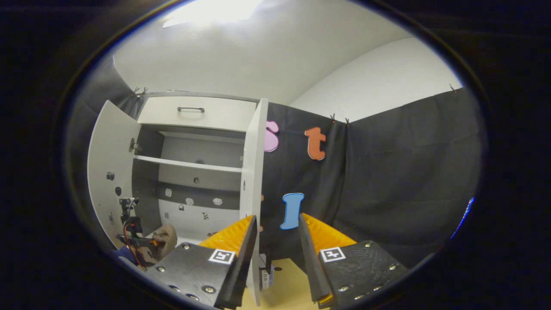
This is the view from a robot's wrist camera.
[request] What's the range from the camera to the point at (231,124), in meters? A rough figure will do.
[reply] Somewhere near 0.46 meters.
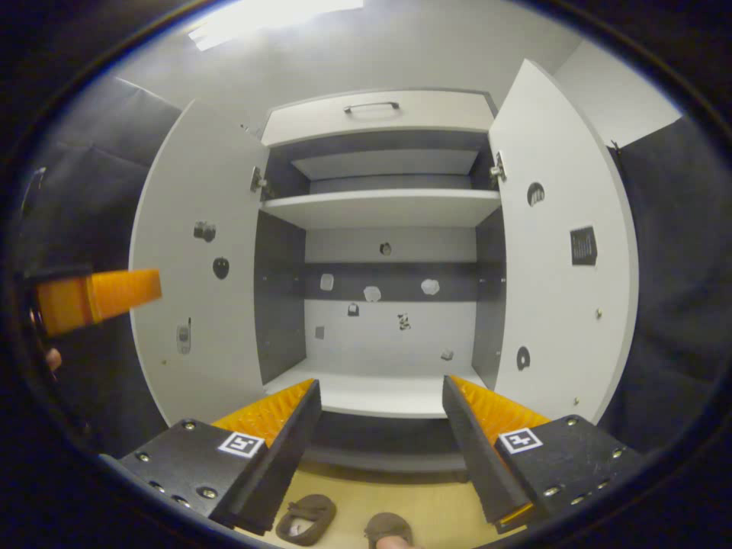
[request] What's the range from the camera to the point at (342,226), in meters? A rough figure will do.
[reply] Somewhere near 0.65 meters.
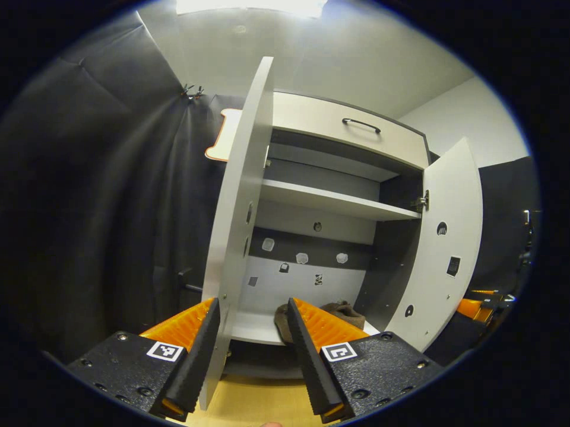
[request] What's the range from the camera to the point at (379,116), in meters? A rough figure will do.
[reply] Somewhere near 0.47 meters.
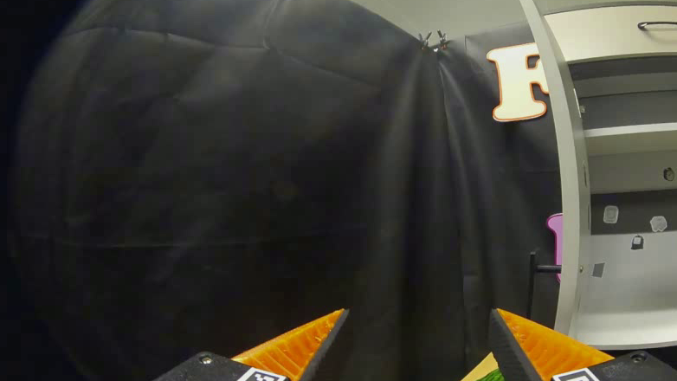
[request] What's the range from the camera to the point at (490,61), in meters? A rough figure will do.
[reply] Somewhere near 0.78 meters.
